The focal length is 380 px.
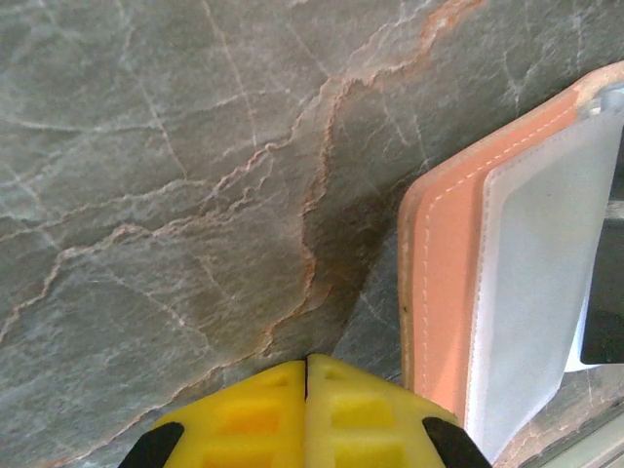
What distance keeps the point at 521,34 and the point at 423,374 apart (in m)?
0.075

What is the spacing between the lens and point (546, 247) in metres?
0.081

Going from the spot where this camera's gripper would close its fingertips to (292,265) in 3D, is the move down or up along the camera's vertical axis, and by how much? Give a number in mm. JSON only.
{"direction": "up", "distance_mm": 28}

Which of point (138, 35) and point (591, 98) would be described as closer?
point (138, 35)

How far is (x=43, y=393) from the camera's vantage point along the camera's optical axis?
0.226ft

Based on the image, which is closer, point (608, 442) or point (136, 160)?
point (136, 160)

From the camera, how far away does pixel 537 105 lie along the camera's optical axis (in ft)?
0.301

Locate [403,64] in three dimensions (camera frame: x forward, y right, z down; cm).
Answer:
(7.4, 1.9, -3.3)

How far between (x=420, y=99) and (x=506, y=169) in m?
0.024

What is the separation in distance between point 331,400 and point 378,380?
0.038 feet

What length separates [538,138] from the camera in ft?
0.236

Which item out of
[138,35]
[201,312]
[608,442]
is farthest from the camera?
[608,442]

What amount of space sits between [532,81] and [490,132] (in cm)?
1.5

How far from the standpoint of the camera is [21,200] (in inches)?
2.25

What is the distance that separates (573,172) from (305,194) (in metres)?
0.056

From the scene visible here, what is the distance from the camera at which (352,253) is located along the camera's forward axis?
85mm

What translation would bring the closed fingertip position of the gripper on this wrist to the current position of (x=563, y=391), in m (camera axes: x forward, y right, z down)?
(0.060, 0.102, 0.029)

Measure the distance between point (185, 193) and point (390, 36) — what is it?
4.7cm

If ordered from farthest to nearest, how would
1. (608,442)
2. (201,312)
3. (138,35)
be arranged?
(608,442) → (201,312) → (138,35)

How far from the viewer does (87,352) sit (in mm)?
69

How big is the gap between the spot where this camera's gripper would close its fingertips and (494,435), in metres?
0.053

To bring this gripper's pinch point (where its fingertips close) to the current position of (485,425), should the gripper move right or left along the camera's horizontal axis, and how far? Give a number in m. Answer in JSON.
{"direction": "right", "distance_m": 0.043}

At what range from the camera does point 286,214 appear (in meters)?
0.076

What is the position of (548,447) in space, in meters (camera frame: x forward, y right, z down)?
(0.167, 0.106, 0.093)

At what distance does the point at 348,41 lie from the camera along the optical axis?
0.068 m

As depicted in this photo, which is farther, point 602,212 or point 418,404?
point 602,212

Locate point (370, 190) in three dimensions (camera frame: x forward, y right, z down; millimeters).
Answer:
(81, 13, -9)
